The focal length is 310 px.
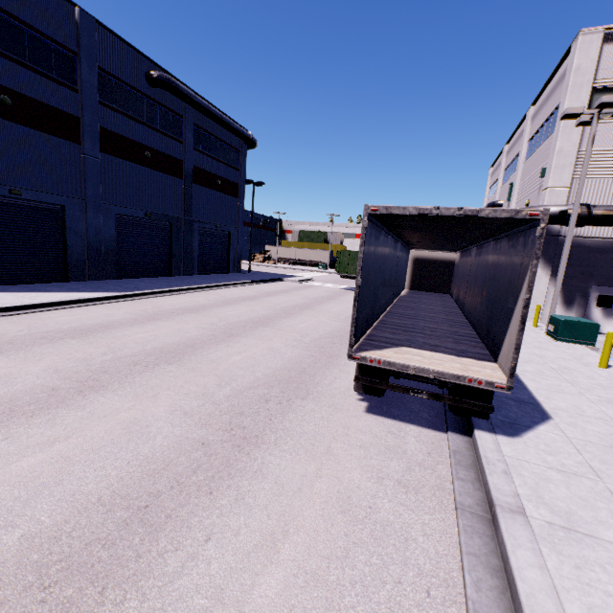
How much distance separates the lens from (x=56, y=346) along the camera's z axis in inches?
337

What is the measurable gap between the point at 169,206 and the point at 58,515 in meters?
24.6

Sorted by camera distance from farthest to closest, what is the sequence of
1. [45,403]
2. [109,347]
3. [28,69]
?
[28,69] → [109,347] → [45,403]

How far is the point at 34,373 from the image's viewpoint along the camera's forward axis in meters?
6.85

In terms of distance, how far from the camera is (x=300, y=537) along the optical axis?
3.44m

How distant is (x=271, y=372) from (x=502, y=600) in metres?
5.92

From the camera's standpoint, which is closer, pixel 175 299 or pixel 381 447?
pixel 381 447

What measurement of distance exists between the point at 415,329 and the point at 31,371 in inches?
368

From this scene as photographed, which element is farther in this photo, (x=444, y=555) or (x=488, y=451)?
(x=488, y=451)

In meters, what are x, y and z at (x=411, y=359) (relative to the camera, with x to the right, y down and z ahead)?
(1.97, 1.00, 5.76)

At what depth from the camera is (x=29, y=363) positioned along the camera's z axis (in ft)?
24.0

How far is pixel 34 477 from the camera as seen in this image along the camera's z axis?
3.97 m

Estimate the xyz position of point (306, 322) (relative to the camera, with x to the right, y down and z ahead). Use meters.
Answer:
(-0.02, 0.73, 14.06)

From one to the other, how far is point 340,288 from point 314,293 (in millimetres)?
5721

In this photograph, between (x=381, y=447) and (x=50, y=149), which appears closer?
(x=381, y=447)

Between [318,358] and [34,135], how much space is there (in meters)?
18.8

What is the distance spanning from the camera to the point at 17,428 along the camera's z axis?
16.1ft

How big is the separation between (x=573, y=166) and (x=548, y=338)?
9.74 meters

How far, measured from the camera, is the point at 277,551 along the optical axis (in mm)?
3266

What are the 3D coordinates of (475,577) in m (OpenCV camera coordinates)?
(1.71, 2.73, 3.10)

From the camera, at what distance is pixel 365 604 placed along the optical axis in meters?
2.83

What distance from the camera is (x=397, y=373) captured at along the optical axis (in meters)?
6.38

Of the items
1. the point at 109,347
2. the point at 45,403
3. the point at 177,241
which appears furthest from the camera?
the point at 177,241
